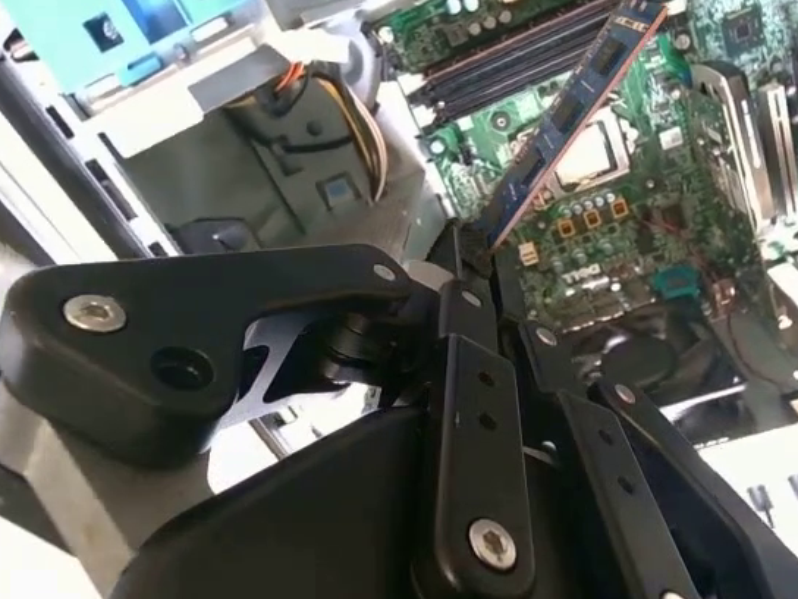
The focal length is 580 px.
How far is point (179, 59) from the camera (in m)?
0.211
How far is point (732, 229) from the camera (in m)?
0.353
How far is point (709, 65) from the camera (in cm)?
30.2
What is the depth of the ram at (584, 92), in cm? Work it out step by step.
True size ≈ 7.1 cm
Opposite edges: (486, 232), (648, 2)
Size in pixels = sqrt((648 - 486)^2 + (232 - 2)^2) = 281 px
Depth = focal length * true size / size in pixels = 580 * 7.1 / 281 = 14.7 cm
